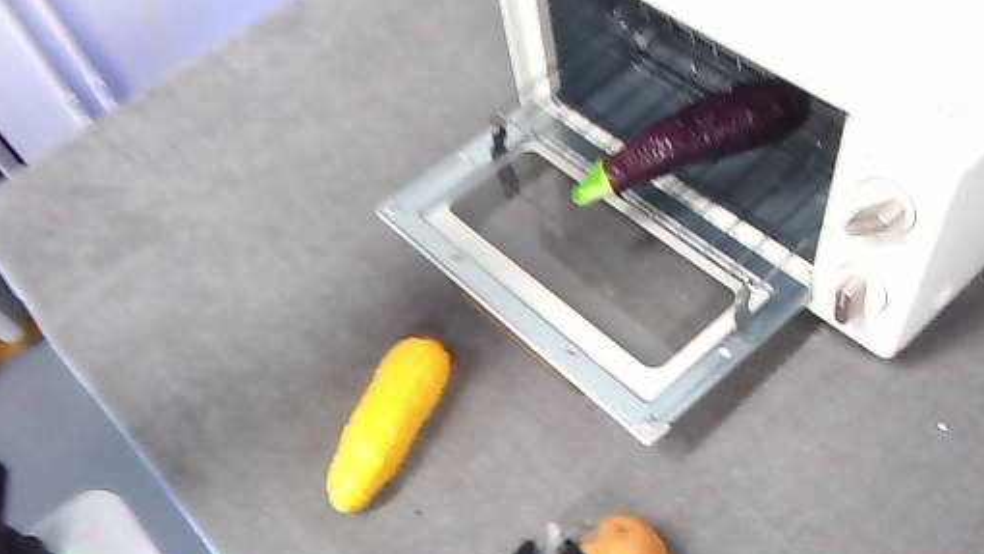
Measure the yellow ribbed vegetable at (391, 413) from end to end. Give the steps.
Real span ~ 13.3 cm
Opposite edges: (338, 510), (432, 339)
Apparent span = sqrt((432 - 338)**2 + (510 - 339)**2) = 195 px
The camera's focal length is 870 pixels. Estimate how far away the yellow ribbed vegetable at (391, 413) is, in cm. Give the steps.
Depth = focal length * real span / apparent span = 870 * 13.3 / 195 = 59.3 cm
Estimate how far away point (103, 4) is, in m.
1.36
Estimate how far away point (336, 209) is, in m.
0.73
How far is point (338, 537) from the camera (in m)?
0.58
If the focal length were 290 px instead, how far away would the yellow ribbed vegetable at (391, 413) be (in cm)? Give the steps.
Depth = focal length * real span / apparent span = 290 * 13.3 / 195 = 19.8 cm
